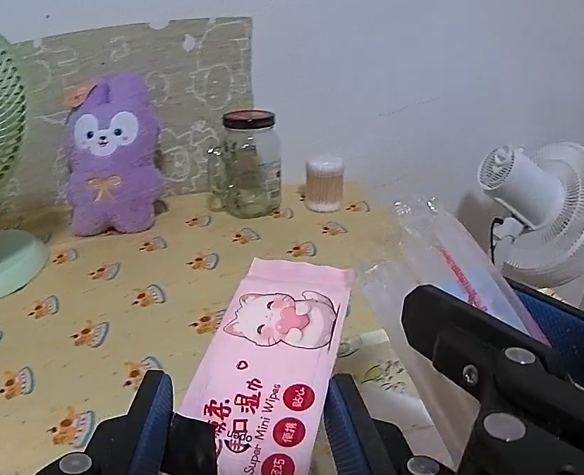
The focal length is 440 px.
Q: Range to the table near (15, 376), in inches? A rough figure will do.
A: 12 inches
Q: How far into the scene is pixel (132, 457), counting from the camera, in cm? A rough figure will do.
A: 7 centimeters
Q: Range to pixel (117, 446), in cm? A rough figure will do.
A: 7 centimeters
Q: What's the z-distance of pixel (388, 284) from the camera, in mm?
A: 141 millimeters
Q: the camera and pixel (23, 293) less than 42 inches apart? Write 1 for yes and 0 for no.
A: 1
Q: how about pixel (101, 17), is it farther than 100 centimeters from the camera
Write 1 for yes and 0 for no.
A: 0
